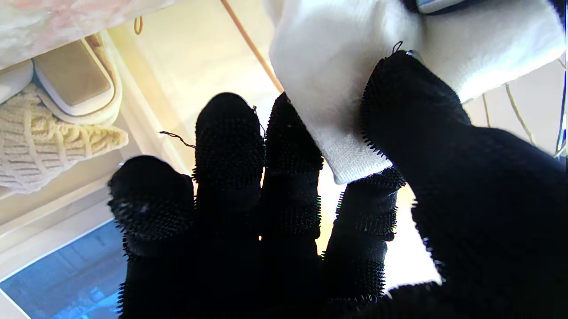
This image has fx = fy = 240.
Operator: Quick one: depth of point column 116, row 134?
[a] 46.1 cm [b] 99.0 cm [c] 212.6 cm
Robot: [a] 46.1 cm
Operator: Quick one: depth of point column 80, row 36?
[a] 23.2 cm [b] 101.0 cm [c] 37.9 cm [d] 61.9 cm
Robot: [c] 37.9 cm
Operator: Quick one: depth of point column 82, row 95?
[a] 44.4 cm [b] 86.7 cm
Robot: [a] 44.4 cm
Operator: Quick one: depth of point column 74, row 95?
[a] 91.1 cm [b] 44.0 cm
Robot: [b] 44.0 cm
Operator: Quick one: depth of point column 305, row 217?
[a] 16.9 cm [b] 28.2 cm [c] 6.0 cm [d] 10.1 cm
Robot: [d] 10.1 cm
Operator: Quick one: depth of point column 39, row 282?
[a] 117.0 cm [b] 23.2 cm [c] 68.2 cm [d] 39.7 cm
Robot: [d] 39.7 cm
